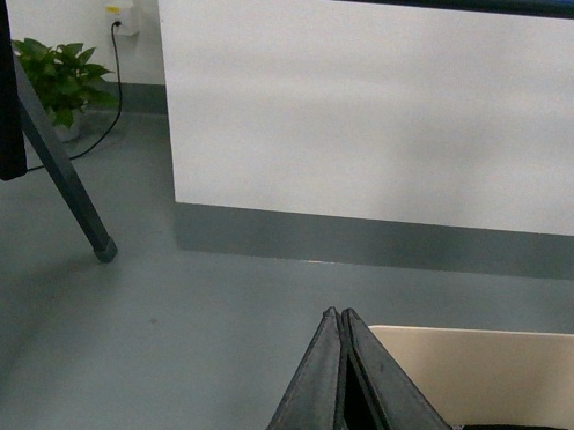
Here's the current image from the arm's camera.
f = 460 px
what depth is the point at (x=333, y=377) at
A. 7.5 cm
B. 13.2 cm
A
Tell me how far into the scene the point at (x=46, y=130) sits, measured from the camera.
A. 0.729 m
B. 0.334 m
A
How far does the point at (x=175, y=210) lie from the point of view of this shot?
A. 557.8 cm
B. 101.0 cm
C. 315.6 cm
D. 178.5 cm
B
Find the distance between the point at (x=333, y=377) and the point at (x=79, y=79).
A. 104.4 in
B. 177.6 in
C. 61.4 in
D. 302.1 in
C
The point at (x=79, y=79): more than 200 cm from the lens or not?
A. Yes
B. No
B
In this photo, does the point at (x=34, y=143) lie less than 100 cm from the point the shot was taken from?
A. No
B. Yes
B
